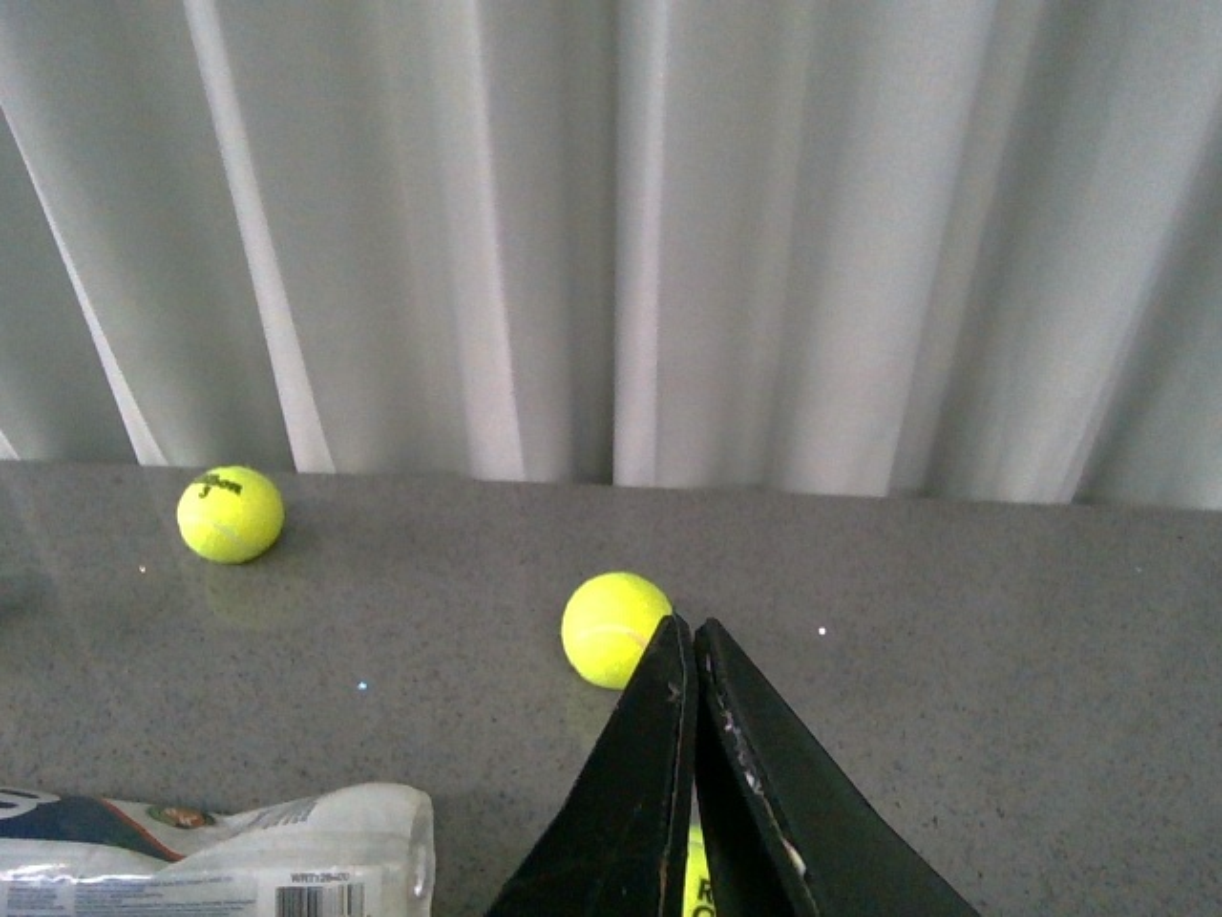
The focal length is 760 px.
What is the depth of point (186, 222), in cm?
57.9
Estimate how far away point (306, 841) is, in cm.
30.1
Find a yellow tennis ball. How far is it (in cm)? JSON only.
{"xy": [231, 511], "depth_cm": 52.8}
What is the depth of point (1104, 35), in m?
0.474
